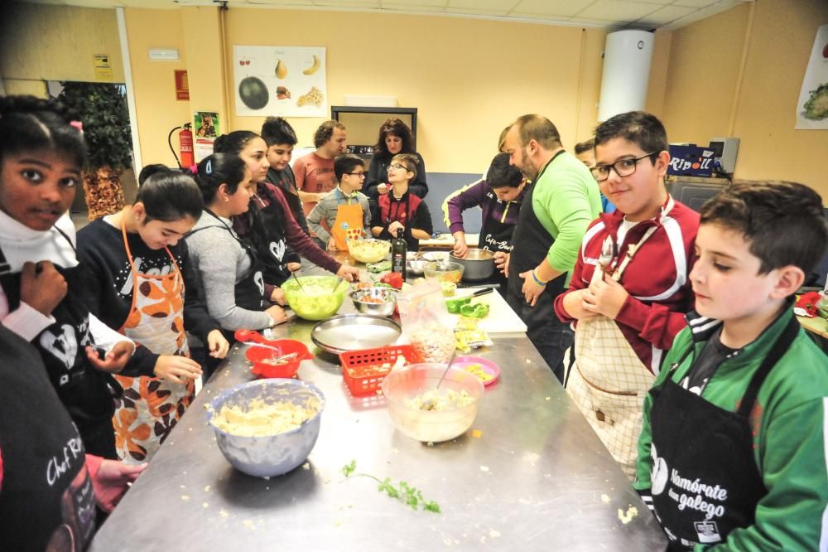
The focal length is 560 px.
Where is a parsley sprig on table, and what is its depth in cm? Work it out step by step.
Position in the image: (395, 490)
Edges: (343, 466), (439, 510)
Span in pixels = sqrt((439 - 343)^2 + (510 - 466)^2) = 106 px
Actual span ≈ 22.3 cm
Depth = focal length * actual span / span in pixels = 560 * 22.3 / 106 = 117.8 cm
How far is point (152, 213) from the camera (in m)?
1.582
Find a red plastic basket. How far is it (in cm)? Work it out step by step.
Position in the image: (370, 366)
Edges: (344, 379), (413, 348)
Span in pixels = sqrt((413 - 344)^2 + (379 - 348)^2) = 76 px
Actual span ≈ 22.3 cm
Depth = focal length * actual span / span in pixels = 560 * 22.3 / 76 = 164.3 cm
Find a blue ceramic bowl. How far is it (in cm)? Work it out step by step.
Position in the image: (268, 445)
Edges: (225, 457), (320, 391)
Span in pixels = sqrt((320 - 225)^2 + (457 - 391)^2) = 116 px
Actual span ≈ 25.0 cm
Depth = focal length * actual span / span in pixels = 560 * 25.0 / 116 = 120.7 cm
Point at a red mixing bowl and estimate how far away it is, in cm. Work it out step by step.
Position in the image: (275, 353)
Edges: (248, 360), (312, 355)
Span in pixels = sqrt((312 - 248)^2 + (360 - 355)^2) = 64 px
Actual span ≈ 19.3 cm
Depth = focal length * actual span / span in pixels = 560 * 19.3 / 64 = 168.9 cm
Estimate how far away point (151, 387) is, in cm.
178.4
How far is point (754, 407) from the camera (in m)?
1.113
